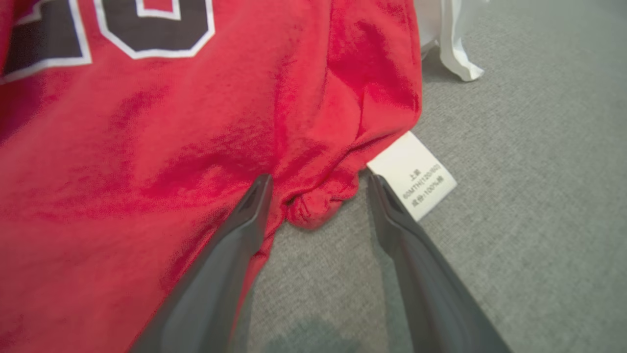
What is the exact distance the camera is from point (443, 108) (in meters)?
0.14

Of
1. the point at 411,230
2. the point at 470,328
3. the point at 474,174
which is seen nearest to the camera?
the point at 470,328

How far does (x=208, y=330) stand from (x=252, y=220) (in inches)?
1.27

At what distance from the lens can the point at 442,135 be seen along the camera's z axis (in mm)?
129

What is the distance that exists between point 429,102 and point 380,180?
0.07 m

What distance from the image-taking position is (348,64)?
124 mm

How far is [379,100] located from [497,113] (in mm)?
79

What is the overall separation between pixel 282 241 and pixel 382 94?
87mm

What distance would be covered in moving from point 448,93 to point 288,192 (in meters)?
0.12

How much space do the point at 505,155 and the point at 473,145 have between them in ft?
0.06

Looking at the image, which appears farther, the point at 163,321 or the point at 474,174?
the point at 474,174

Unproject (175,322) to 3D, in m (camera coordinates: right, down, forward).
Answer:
(-0.031, 0.035, 0.054)

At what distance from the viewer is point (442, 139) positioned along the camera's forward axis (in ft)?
0.42

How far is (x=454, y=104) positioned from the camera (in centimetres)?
14.2

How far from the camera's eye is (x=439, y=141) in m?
0.13

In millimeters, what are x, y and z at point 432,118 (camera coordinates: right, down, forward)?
(68, -29, 135)

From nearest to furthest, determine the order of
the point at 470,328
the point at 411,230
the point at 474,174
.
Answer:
the point at 470,328, the point at 411,230, the point at 474,174

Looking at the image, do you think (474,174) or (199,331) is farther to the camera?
(474,174)

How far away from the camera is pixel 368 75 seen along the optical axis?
0.12m

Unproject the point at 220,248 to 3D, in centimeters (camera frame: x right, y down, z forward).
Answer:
(-2.7, 2.3, 7.0)

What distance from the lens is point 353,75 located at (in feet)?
0.41

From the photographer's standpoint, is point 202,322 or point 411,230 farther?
point 411,230

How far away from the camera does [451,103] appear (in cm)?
14.2
